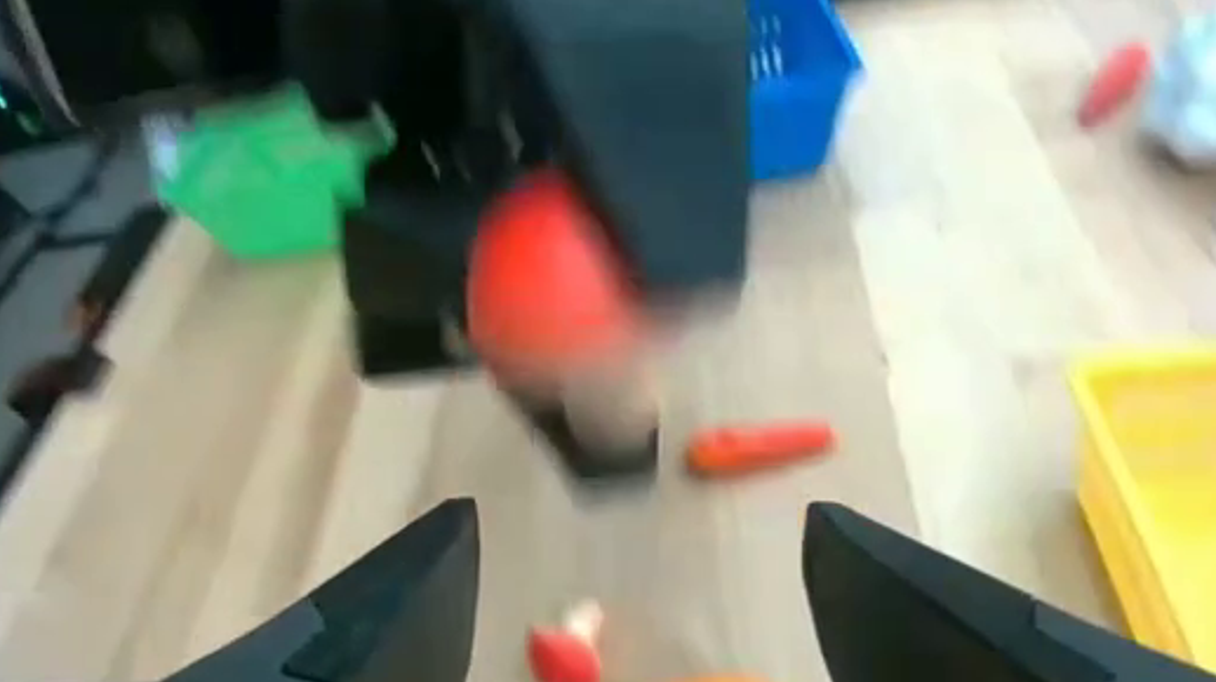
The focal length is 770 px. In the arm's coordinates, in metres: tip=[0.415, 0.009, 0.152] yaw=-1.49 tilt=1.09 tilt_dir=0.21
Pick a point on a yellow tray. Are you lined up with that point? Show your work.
Yellow tray: pixel (1200, 438)
Spot straight below the gripper: (647, 535)
Offset right in the image ≈ 0.157 m
Offset up in the image ≈ 0.089 m
Image right, in the arm's axes = (cos(yaw), sin(yaw)) = (cos(-1.49), sin(-1.49)) = (0.081, -0.997)
Image up, in the arm's axes = (-sin(yaw), cos(yaw)) = (0.997, 0.081)
Move = offset right × image right + offset up × image up = 0.157 × (0.081, -0.997) + 0.089 × (0.997, 0.081) = (0.101, -0.149) m
Goal = tip + move = (0.415, 0.009) + (0.101, -0.149) = (0.516, -0.140) m
Distance to move = √(0.101² + (-0.149)²) = 0.180 m
Lined up (within 0.02 m)? 0.180 ≥ 0.02, so no
